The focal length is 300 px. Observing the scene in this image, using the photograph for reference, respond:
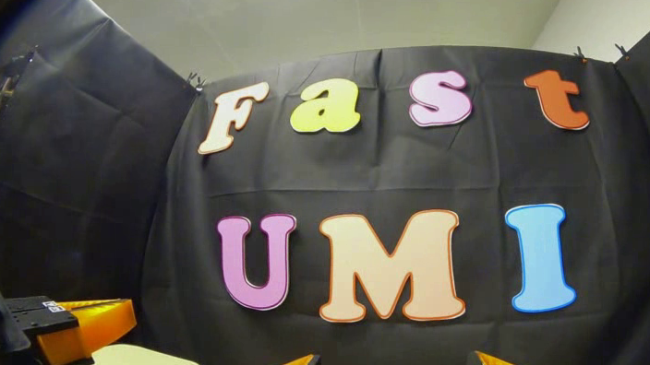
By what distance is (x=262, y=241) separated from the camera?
0.84m

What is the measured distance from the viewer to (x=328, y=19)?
2083 millimetres

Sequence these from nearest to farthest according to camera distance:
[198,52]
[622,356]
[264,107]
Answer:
[622,356] → [264,107] → [198,52]

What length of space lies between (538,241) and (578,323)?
27.6cm

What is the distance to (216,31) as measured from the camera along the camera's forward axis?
2.08m

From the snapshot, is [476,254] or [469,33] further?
[469,33]

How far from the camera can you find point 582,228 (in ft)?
1.71

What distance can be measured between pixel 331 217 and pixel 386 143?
0.29 metres

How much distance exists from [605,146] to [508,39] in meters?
2.13

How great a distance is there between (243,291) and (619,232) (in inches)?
43.19

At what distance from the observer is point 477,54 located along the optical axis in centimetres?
88.4

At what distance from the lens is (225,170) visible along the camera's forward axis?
39.92 inches

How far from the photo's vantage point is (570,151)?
616 millimetres

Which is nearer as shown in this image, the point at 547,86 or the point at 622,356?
the point at 622,356

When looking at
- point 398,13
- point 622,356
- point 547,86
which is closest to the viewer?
point 622,356

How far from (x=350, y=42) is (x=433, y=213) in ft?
7.39

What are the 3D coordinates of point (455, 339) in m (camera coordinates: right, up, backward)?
(0.296, -0.425, -0.550)

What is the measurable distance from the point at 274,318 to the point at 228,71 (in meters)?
2.72

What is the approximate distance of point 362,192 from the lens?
2.632 ft

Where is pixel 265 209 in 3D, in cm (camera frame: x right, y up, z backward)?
(-18.4, -8.9, -88.4)

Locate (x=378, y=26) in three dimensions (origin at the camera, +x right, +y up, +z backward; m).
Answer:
(0.344, 1.530, -2.146)

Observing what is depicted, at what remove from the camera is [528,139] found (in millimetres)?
684

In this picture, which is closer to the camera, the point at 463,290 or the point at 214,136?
the point at 463,290
